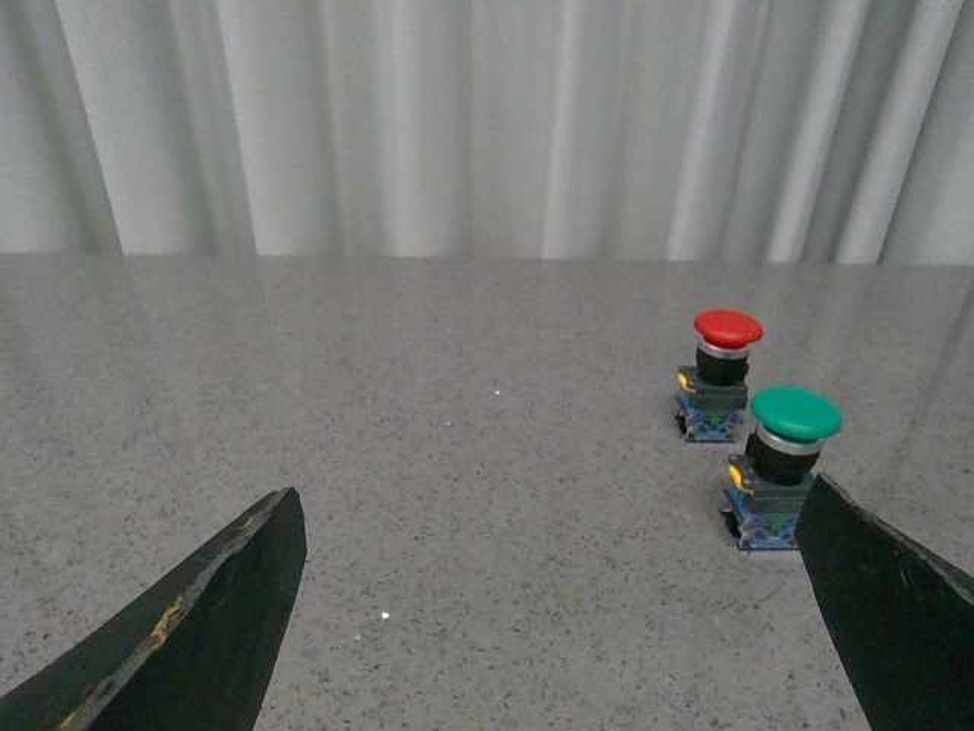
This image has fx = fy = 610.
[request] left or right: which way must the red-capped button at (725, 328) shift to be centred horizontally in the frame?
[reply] left
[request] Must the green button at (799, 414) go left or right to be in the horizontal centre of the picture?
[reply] left
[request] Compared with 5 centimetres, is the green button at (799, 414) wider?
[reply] no
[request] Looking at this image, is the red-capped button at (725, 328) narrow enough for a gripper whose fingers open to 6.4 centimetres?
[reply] yes
